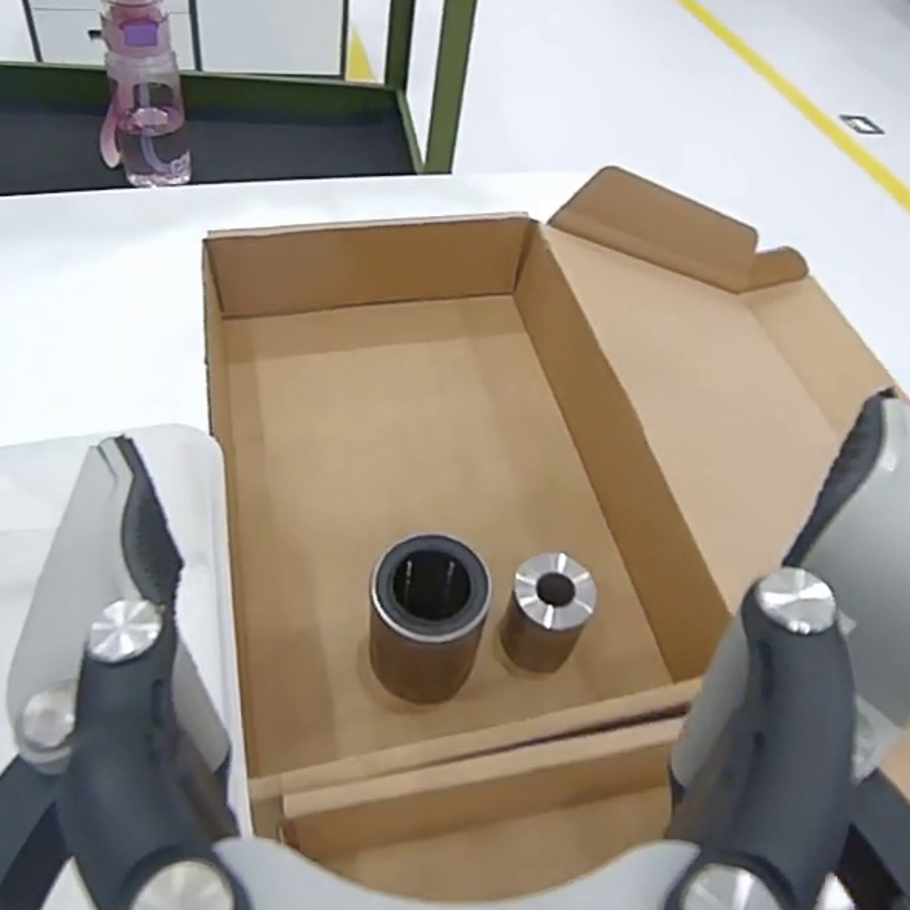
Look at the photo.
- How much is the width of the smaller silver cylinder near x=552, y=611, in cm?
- That'd be about 3.7 cm.
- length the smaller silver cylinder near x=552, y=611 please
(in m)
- Somewhere around 0.061 m.
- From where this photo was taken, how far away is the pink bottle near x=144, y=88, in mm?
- About 801 mm.
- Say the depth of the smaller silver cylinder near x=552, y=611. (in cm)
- The smaller silver cylinder near x=552, y=611 sits about 33.6 cm away.
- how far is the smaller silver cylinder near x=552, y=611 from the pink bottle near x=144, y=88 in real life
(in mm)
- Roughly 766 mm.
